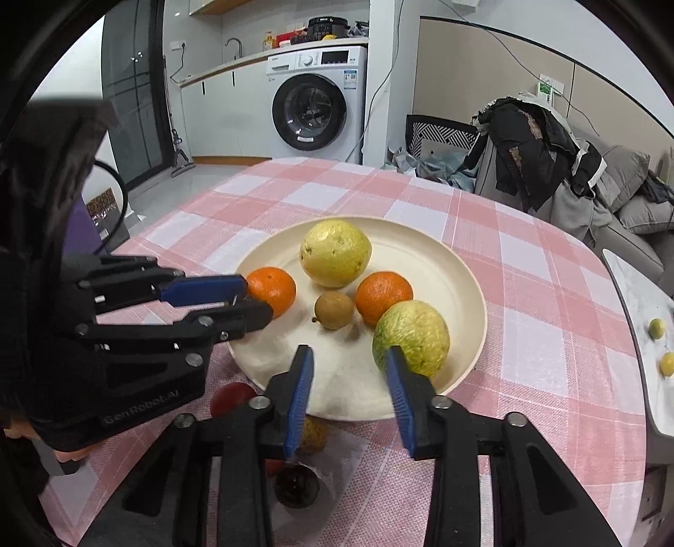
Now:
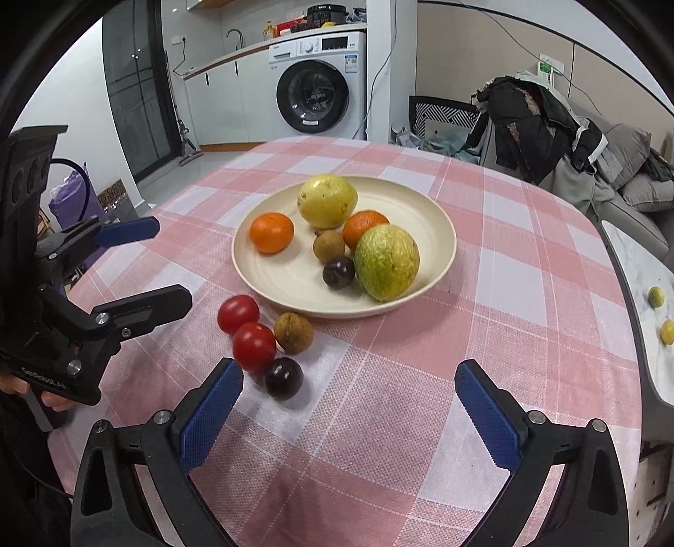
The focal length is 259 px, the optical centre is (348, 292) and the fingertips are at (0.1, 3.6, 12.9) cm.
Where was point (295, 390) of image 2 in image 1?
[311, 500]
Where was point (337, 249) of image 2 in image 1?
[345, 314]
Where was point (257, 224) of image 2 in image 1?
[251, 284]
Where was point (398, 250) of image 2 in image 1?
[429, 342]
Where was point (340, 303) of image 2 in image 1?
[354, 392]
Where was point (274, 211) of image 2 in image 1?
[271, 262]
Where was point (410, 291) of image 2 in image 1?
[438, 383]
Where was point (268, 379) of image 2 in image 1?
[280, 489]
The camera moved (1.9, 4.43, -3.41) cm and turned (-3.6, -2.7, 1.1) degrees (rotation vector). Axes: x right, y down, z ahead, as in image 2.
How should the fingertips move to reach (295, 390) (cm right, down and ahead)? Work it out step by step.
Match in image 1: (311, 500)
Lens distortion: too large to triangulate
Depth by eye: about 14.1 cm
Right of the camera: about -3.1 cm
Down from the camera: about 5.7 cm
Offset = (right, down, depth) - fingertips = (-3.1, 5.7, 14.1) - (0.1, 3.6, 12.9) = (-3.2, 2.1, 1.2) cm
Between the fingers? no
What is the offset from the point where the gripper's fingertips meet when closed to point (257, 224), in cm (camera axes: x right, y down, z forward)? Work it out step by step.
Match in image 1: (251, 284)
Lens distortion: too large to triangulate
Depth by eye: about 21.3 cm
Right of the camera: about -8.1 cm
Down from the camera: about -6.0 cm
Offset = (right, down, depth) - fingertips = (-8.1, -6.0, 21.3) - (0.1, 3.6, 12.9) = (-8.2, -9.6, 8.4) cm
Between the fingers? no
